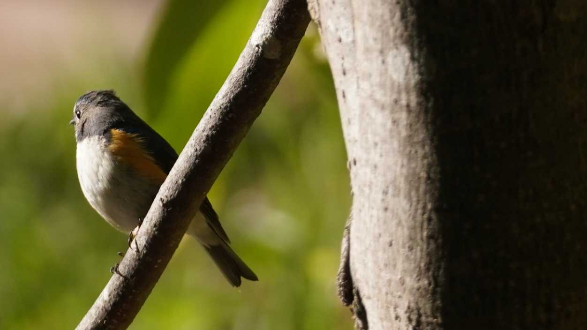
How far is the small bird perched located at x=137, y=175 located from point x=553, y=310? The segment joining the small bird perched located at x=137, y=175 and point x=553, y=310 has a length of 0.291m.
I'm trying to figure out if the small bird perched or point x=430, y=80 is closer to the camera. Which? Comparing the small bird perched and point x=430, y=80, the smaller distance from the camera belongs to point x=430, y=80.
What's the depth to point x=410, y=212? Measured from the camera, point x=410, y=212 is 0.439m away.
